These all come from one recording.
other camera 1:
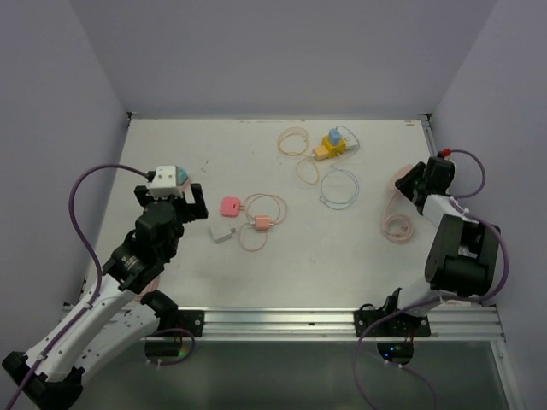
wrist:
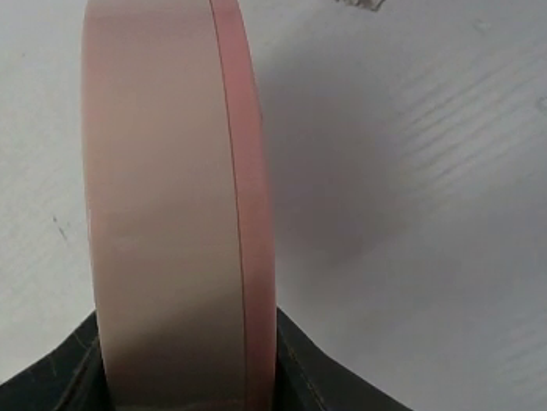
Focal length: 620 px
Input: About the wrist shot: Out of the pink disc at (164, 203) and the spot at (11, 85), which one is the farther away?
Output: The spot at (11, 85).
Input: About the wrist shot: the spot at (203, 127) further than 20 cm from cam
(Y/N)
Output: N.
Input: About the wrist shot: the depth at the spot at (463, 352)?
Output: 18.8 cm.
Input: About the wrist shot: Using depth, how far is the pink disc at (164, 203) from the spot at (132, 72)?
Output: 2.2 cm.
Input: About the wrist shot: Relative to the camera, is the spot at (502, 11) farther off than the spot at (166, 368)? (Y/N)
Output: Y.
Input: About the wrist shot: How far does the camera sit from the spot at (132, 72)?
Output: 9.5 cm.
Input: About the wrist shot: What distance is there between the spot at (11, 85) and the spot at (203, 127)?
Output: 17.7 cm.
